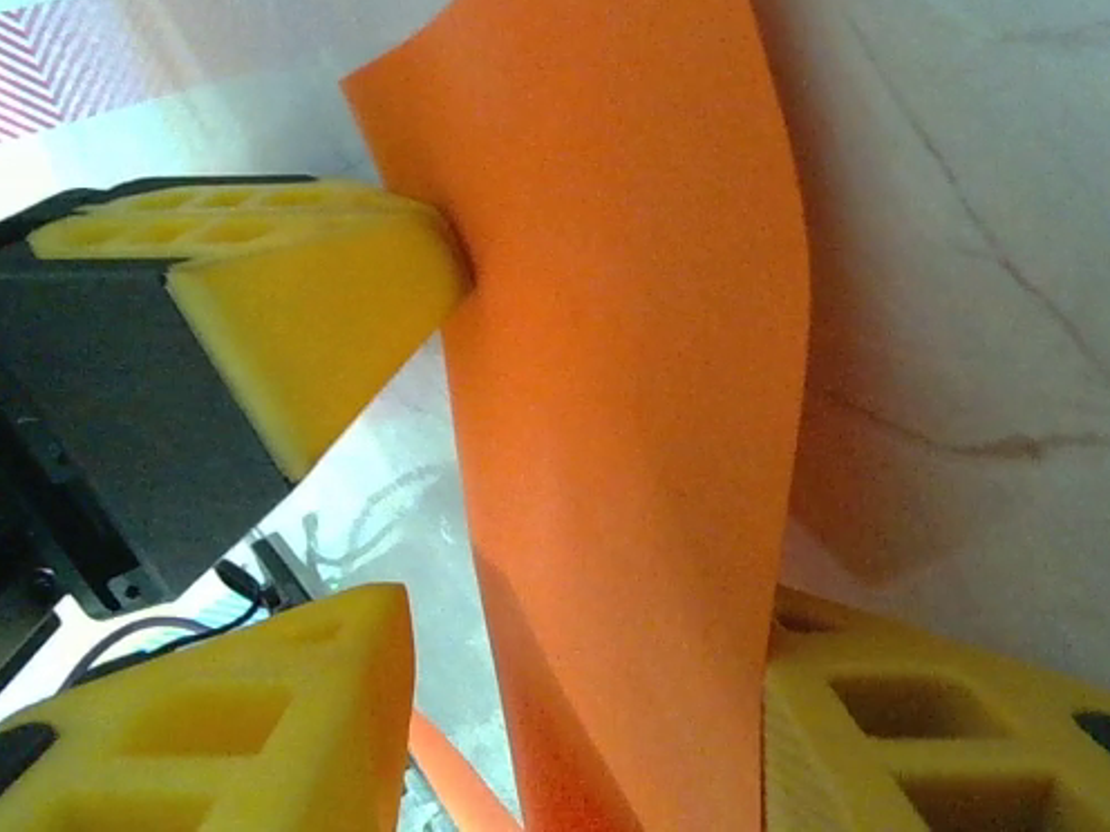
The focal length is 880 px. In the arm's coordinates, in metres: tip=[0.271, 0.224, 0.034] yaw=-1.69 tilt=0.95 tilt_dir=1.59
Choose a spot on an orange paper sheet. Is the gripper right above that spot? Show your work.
Orange paper sheet: pixel (585, 115)
Going straight down, the gripper lands at: (661, 563)
Offset right in the image ≈ -0.021 m
Offset up in the image ≈ 0.047 m
Image right, in the arm's axes = (cos(yaw), sin(yaw)) = (cos(-1.69), sin(-1.69)) = (-0.119, -0.993)
Image up, in the arm's axes = (-sin(yaw), cos(yaw)) = (0.993, -0.119)
Move = offset right × image right + offset up × image up = -0.021 × (-0.119, -0.993) + 0.047 × (0.993, -0.119) = (0.049, 0.015) m
Target = tip + move = (0.271, 0.224) + (0.049, 0.015) = (0.320, 0.239) m
Distance to move = √(0.049² + 0.015²) = 0.051 m
Lined up (within 0.02 m)? 0.051 ≥ 0.02, so no
